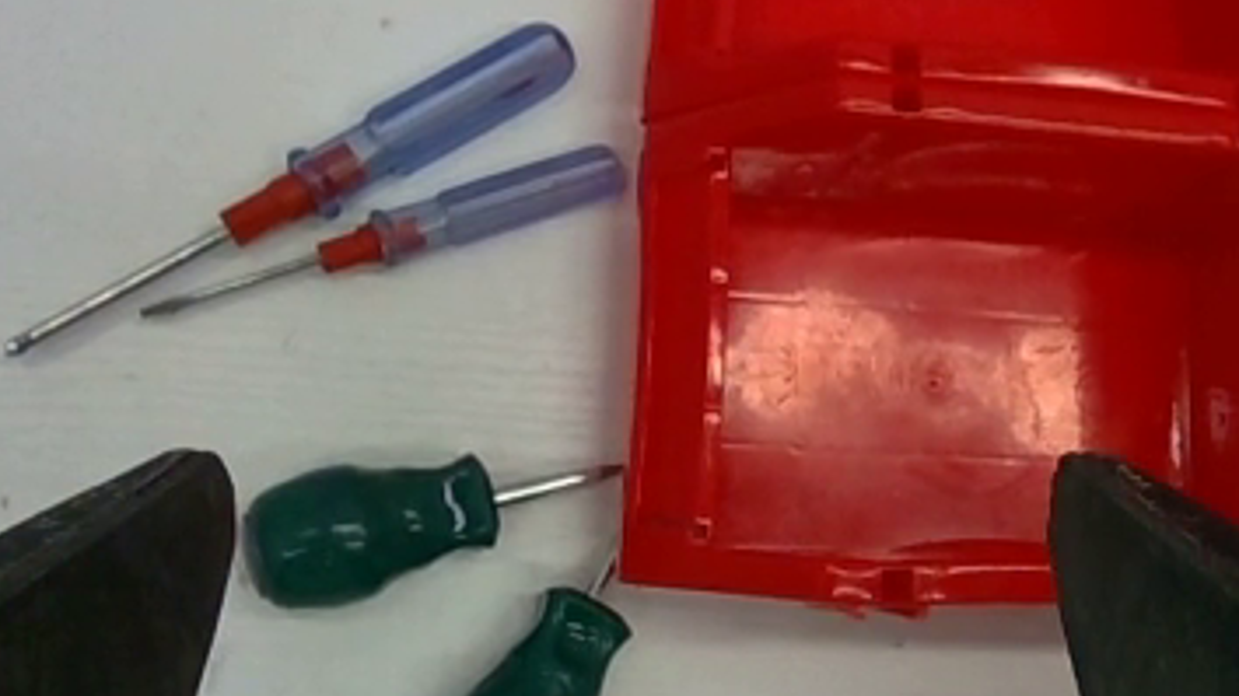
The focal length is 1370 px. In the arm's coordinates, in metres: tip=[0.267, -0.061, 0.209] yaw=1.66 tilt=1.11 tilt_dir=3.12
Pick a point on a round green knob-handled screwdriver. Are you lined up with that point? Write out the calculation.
Round green knob-handled screwdriver: at (334, 533)
Going straight down, the gripper lands at: (491, 569)
Gap right in the picture ≈ -0.039 m
Gap up in the picture ≈ 0.006 m
Picture right, in the arm's axes = (cos(yaw), sin(yaw)) = (cos(1.66), sin(1.66)) = (-0.089, 0.996)
Picture up, in the arm's axes = (-sin(yaw), cos(yaw)) = (-0.996, -0.089)
Move = gap right · picture right + gap up · picture up = -0.039 · (-0.089, 0.996) + 0.006 · (-0.996, -0.089) = (-0.003, -0.039) m
Goal = tip + move = (0.267, -0.061) + (-0.003, -0.039) = (0.264, -0.100) m
Distance to move = √((-0.003)² + (-0.039)²) = 0.039 m
Lined up (within 0.02 m)? 0.039 ≥ 0.02, so no
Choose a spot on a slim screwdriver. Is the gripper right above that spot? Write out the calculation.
Slim screwdriver: at (526, 194)
Going straight down, the gripper lands at: (491, 569)
Gap right in the picture ≈ 0.006 m
Gap up in the picture ≈ 0.098 m
Picture right, in the arm's axes = (cos(yaw), sin(yaw)) = (cos(1.66), sin(1.66)) = (-0.089, 0.996)
Picture up, in the arm's axes = (-sin(yaw), cos(yaw)) = (-0.996, -0.089)
Move = gap right · picture right + gap up · picture up = 0.006 · (-0.089, 0.996) + 0.098 · (-0.996, -0.089) = (-0.098, -0.003) m
Goal = tip + move = (0.267, -0.061) + (-0.098, -0.003) = (0.169, -0.064) m
Distance to move = √((-0.098)² + (-0.003)²) = 0.098 m
Lined up (within 0.02 m)? 0.098 ≥ 0.02, so no
